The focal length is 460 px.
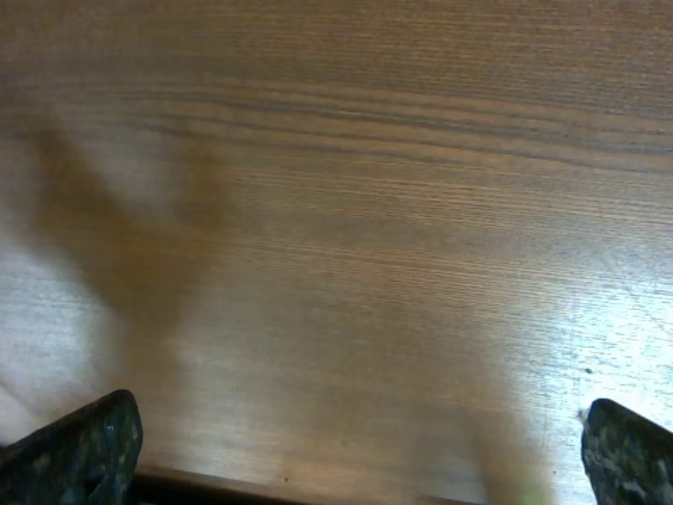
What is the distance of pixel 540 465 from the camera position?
330 mm

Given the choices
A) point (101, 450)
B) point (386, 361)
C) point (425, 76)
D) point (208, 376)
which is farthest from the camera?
point (208, 376)

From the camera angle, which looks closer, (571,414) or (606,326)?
(606,326)

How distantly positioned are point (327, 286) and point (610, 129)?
193 millimetres

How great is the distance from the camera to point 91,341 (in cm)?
38.3

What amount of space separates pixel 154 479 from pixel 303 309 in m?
0.25

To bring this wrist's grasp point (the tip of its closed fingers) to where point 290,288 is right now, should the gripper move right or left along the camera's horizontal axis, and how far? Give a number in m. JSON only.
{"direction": "left", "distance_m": 0.037}

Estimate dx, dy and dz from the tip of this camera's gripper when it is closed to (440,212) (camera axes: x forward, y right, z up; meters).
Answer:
(0.178, 0.058, 0.059)

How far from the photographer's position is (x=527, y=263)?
27.2cm

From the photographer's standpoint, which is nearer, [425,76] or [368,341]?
[425,76]

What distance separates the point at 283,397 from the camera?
14.17 inches

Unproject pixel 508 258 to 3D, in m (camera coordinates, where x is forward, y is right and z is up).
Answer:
(0.274, 0.106, -0.004)

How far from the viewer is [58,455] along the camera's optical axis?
0.241ft

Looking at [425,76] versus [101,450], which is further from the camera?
[425,76]

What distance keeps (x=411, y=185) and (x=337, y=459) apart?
0.24m

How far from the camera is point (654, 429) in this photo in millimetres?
73

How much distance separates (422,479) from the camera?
36.3cm

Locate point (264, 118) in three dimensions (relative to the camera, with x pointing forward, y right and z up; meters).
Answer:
(0.275, -0.043, 0.080)

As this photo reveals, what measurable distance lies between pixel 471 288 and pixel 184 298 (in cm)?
20.6

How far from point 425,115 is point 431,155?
0.88 inches

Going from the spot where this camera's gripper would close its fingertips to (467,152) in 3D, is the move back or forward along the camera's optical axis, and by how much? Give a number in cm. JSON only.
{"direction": "forward", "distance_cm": 16.0}

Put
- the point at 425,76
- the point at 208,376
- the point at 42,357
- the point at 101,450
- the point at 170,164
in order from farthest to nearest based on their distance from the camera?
the point at 42,357 → the point at 208,376 → the point at 170,164 → the point at 425,76 → the point at 101,450

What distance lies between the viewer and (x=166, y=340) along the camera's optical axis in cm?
36.4

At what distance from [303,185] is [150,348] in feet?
0.63

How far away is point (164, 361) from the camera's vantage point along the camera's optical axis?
0.37 metres

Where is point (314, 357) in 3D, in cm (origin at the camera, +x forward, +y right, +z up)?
(33.7, -1.5, -7.7)

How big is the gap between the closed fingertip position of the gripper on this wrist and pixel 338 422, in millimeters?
281
